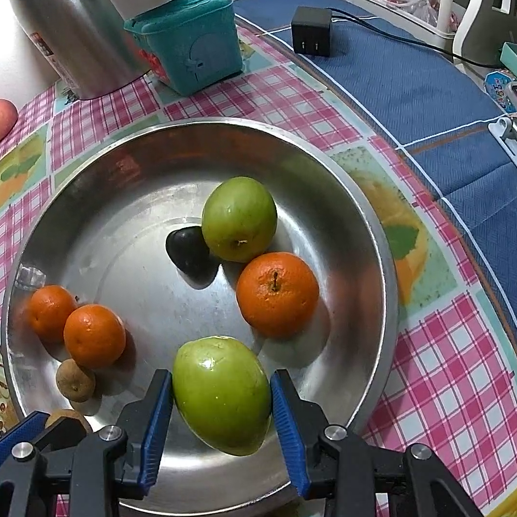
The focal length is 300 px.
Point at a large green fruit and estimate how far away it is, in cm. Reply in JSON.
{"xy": [221, 389], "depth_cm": 10.2}
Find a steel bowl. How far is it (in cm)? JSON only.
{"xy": [97, 238], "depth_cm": 19.3}
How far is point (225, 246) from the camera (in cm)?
13.9
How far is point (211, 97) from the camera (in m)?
0.209
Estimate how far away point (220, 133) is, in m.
0.160
